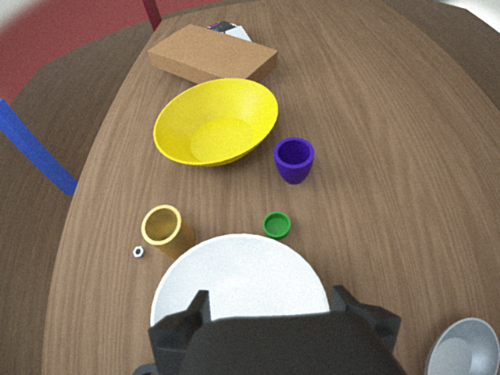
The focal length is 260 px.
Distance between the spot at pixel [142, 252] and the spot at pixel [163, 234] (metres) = 0.035
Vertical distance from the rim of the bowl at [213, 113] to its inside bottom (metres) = 0.049
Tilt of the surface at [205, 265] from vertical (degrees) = 41
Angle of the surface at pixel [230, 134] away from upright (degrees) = 90
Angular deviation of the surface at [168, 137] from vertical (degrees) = 36
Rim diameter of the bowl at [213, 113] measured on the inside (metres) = 0.169
